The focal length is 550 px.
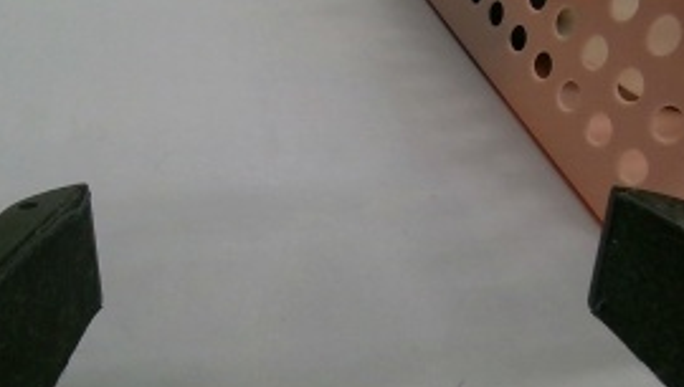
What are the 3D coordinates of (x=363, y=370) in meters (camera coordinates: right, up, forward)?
(0.005, -0.044, 0.136)

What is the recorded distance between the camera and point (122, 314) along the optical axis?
133 mm

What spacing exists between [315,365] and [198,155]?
0.258 feet

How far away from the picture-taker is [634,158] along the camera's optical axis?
6.54 inches

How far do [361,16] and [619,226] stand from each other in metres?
0.181

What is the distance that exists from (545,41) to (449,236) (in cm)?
7.7

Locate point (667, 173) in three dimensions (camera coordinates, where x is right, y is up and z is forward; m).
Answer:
(0.087, 0.005, 0.157)

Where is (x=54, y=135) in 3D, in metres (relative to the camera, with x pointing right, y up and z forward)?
(-0.092, 0.019, 0.168)

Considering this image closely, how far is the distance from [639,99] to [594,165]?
27 mm

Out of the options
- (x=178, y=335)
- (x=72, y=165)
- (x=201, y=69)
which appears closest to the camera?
(x=178, y=335)

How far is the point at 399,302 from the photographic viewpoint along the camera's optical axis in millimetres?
152

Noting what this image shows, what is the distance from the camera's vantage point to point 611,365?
0.151 m

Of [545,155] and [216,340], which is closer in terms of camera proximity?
[216,340]

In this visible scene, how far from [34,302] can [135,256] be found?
0.078 meters

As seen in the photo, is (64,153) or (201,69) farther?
(201,69)

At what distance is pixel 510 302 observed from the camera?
0.159m

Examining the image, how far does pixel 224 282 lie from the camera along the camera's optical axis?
5.72 inches

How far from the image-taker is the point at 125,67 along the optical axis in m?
0.198

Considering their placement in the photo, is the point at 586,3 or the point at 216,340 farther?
the point at 586,3

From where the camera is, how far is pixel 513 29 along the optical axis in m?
0.209

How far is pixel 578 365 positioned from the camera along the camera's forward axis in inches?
5.88

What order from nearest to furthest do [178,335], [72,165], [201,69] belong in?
[178,335]
[72,165]
[201,69]

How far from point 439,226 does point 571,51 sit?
0.071 m
